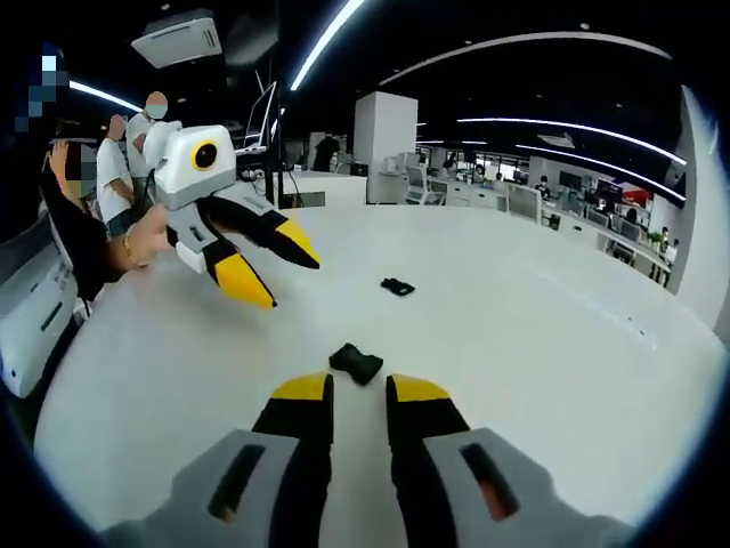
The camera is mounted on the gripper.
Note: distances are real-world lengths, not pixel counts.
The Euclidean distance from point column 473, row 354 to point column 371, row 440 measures 10.3cm.
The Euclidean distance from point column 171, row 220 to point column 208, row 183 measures 4.8cm.
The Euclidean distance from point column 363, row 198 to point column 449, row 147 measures 429.5cm.
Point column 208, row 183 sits 17.4cm from the camera.
